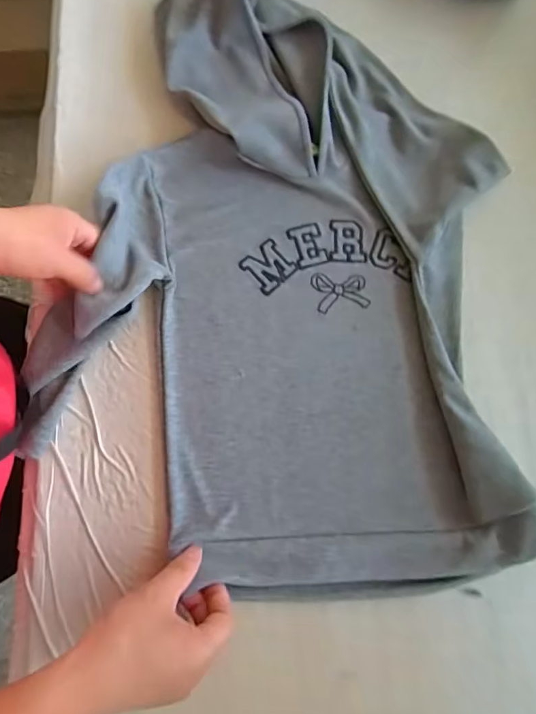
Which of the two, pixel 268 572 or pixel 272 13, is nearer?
pixel 268 572

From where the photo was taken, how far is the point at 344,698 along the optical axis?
45.7 centimetres

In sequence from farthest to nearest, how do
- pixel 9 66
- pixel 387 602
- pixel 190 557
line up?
pixel 9 66 > pixel 387 602 > pixel 190 557

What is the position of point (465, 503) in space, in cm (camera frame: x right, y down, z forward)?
(17.4, 12.8, 47.1)

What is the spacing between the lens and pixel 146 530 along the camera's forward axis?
44.5 centimetres

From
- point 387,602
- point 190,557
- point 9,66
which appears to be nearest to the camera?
point 190,557

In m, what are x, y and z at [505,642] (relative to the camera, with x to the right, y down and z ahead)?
(0.203, 0.245, 0.473)

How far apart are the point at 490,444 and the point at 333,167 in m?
0.30

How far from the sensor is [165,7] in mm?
488

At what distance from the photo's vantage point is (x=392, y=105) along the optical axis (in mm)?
523

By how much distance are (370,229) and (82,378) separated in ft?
1.07

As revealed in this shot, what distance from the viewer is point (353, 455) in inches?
18.83

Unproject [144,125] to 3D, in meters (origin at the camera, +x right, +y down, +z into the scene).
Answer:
(-0.140, -0.262, 0.513)

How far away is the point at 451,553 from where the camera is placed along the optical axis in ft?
1.51

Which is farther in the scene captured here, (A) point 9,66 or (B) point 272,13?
(A) point 9,66

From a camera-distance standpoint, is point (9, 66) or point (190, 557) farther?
point (9, 66)

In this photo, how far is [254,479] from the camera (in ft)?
1.52

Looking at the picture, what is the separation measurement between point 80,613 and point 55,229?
329 millimetres

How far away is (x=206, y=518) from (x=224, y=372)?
133mm

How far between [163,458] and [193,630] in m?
0.14

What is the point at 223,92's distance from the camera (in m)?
0.49

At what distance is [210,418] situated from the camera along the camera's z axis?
0.47 meters

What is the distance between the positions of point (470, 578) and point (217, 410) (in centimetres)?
26.1
